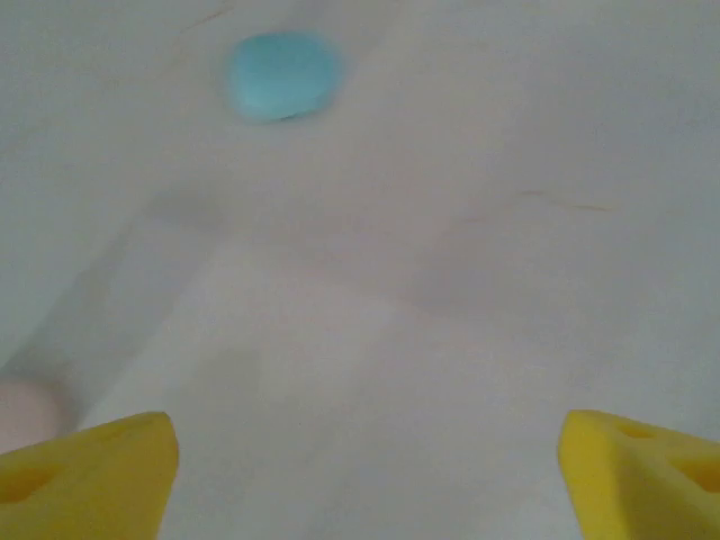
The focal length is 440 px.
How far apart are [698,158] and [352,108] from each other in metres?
0.273

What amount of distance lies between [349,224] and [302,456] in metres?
0.122

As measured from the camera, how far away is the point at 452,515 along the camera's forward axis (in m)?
0.229

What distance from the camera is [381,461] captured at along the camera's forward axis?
0.737ft

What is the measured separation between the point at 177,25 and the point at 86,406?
20.4 centimetres

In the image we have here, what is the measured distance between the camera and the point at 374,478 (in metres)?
0.222

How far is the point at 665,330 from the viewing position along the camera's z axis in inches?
11.49

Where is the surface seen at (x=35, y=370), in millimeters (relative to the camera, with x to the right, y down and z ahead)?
(-143, 45, 193)

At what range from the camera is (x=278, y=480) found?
0.689 ft

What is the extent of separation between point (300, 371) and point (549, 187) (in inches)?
7.82

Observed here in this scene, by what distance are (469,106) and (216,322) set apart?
0.675ft

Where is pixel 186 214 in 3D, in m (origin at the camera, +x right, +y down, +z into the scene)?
(-0.089, -0.028, 0.224)

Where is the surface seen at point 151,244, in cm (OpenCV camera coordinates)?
(-10.3, -1.2, 21.6)

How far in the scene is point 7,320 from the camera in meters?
0.194

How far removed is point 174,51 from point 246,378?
180 mm

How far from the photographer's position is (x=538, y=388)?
10.13 inches

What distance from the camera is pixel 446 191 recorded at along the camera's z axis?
26.8 centimetres

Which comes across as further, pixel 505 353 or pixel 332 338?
pixel 505 353

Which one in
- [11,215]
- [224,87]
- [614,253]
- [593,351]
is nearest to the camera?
[11,215]

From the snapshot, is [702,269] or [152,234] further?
[702,269]

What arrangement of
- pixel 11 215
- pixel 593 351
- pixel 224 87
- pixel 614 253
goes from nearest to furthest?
1. pixel 11 215
2. pixel 224 87
3. pixel 593 351
4. pixel 614 253

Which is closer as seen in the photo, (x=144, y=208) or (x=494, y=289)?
(x=144, y=208)

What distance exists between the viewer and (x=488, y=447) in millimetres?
242
